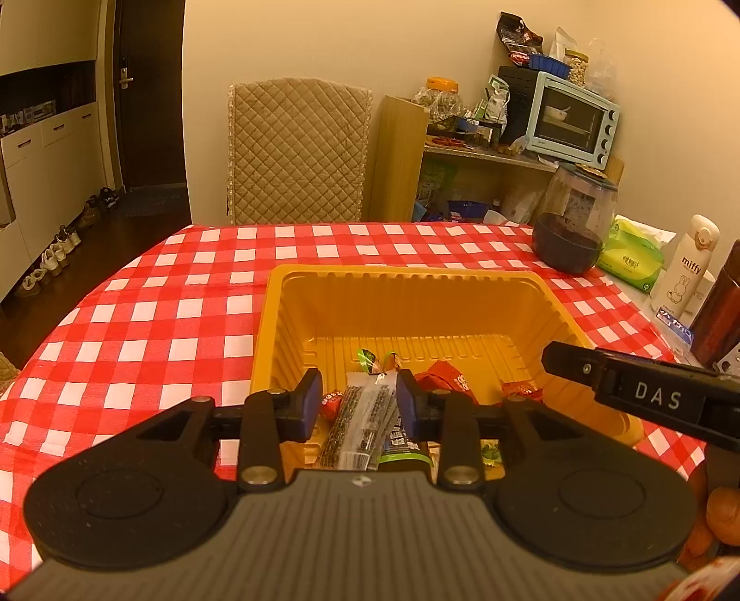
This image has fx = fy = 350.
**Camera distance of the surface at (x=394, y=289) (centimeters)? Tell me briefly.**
The surface at (x=394, y=289) sits 31.7 centimeters from the camera.

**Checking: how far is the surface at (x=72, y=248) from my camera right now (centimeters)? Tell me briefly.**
The surface at (x=72, y=248) is at a depth of 170.3 centimeters.

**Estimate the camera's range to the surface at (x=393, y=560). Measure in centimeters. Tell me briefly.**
The surface at (x=393, y=560) sits 3.9 centimeters from the camera.

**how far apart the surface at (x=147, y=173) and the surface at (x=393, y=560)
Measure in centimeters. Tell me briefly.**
As the crow flies, the surface at (x=147, y=173) to the surface at (x=393, y=560) is 322.0 centimeters.

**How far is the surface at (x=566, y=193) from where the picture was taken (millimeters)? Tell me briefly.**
The camera is separated from the surface at (x=566, y=193) by 432 millimeters.

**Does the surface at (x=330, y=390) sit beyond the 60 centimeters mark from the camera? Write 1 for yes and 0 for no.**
0

